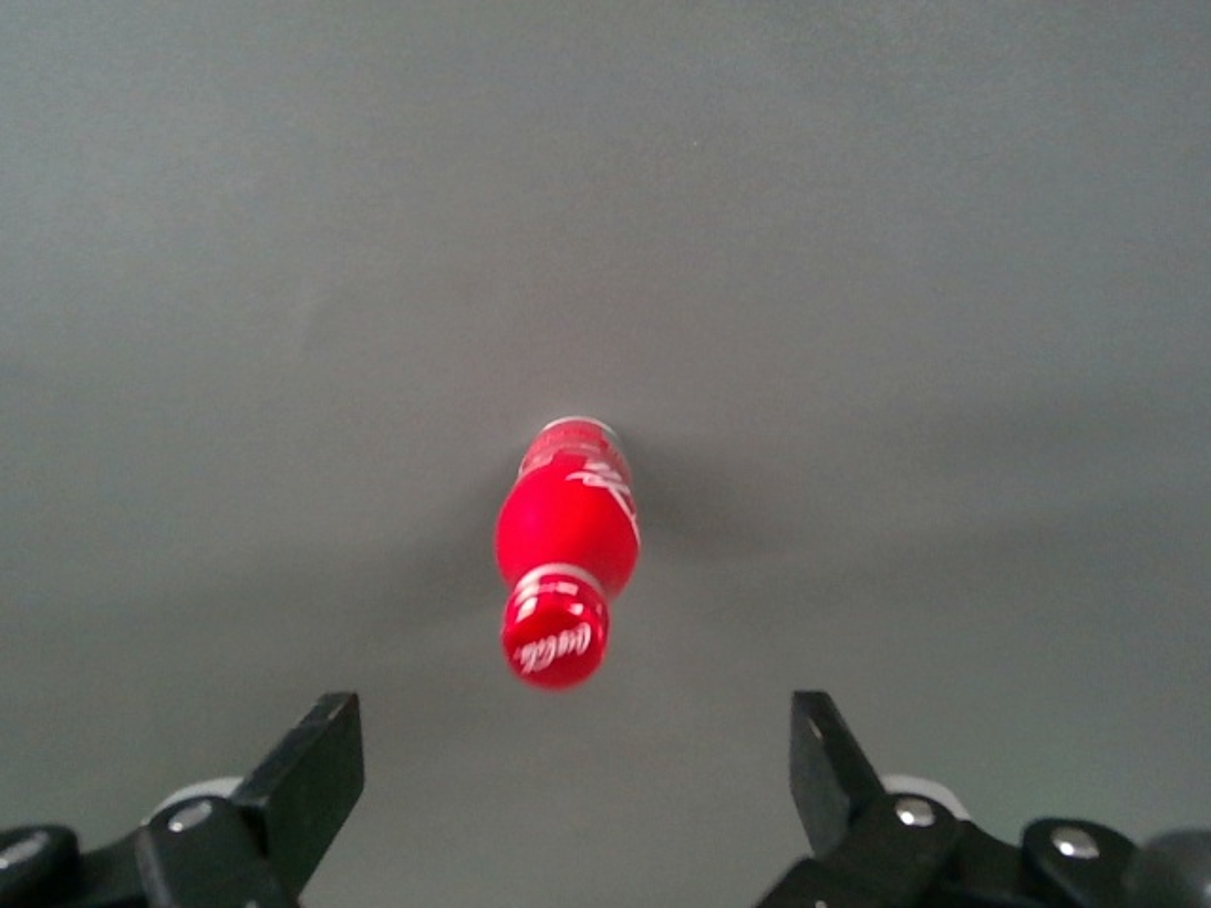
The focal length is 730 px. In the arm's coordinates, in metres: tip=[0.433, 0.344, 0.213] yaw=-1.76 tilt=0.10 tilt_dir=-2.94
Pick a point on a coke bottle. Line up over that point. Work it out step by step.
Coke bottle: pixel (564, 524)
Where the gripper would land: (573, 602)
Gap right in the image ≈ -0.003 m
Gap up in the image ≈ 0.011 m
Image right, in the arm's axes = (cos(yaw), sin(yaw)) = (cos(-1.76), sin(-1.76)) = (-0.188, -0.982)
Image up, in the arm's axes = (-sin(yaw), cos(yaw)) = (0.982, -0.188)
Move = gap right · image right + gap up · image up = -0.003 · (-0.188, -0.982) + 0.011 · (0.982, -0.188) = (0.011, 0.001) m
Target = tip + move = (0.433, 0.344) + (0.011, 0.001) = (0.444, 0.345) m
Length of the move = √(0.011² + 0.001²) = 0.011 m
Lined up already (within 0.02 m)? 0.011 < 0.02, so yes
